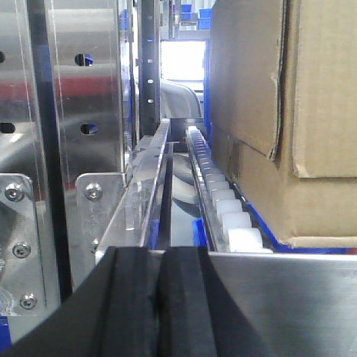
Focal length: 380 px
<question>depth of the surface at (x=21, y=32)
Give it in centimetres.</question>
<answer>24.0</answer>
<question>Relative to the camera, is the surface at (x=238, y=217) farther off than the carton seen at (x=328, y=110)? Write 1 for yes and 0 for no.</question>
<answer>1</answer>
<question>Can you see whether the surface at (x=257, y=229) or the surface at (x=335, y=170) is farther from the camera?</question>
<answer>surface at (x=257, y=229)</answer>
